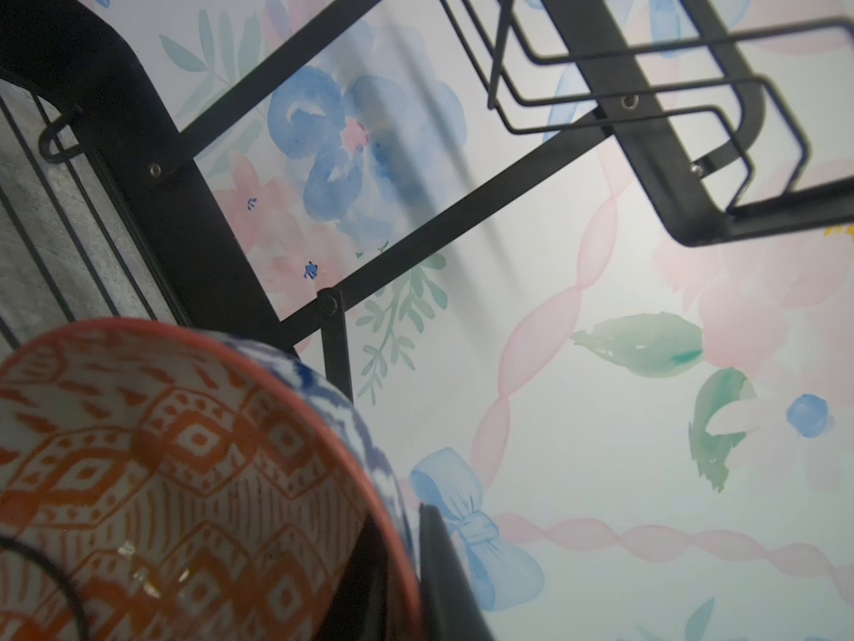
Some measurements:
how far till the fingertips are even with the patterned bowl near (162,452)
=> 0.023 meters
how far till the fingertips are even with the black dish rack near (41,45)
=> 0.127 meters
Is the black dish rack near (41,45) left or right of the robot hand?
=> Left
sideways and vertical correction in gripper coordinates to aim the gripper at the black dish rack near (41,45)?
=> Left by 0.153 meters, up by 0.118 meters
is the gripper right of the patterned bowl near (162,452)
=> Yes
